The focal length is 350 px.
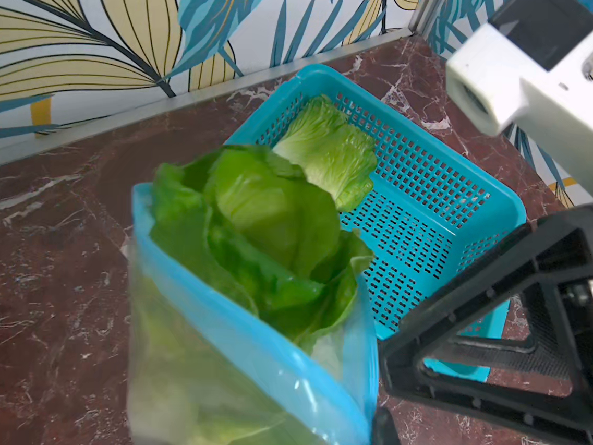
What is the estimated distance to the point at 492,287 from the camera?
0.102 metres

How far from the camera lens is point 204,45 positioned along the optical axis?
1.760ft

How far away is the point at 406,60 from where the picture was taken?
673 millimetres

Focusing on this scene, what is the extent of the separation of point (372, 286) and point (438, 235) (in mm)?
139

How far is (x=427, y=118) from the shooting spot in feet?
2.021

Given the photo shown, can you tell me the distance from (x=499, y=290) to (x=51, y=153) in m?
0.535

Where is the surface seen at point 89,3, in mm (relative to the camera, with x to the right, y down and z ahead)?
(-212, -219, 427)

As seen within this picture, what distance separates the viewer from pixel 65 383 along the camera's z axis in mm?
392

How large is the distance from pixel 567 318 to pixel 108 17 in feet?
1.694

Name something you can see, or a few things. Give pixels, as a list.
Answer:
- zipper bag (220, 398)

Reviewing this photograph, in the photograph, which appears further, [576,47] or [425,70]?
[425,70]

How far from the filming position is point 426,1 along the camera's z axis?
692 millimetres

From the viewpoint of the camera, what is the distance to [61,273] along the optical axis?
43.6 centimetres

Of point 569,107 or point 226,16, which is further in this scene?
point 226,16

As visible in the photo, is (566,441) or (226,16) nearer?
(566,441)

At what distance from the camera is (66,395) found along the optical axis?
389 mm

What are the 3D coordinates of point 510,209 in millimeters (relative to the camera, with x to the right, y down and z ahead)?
(295, -16, 433)

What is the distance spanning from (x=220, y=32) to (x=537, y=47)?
0.500 m
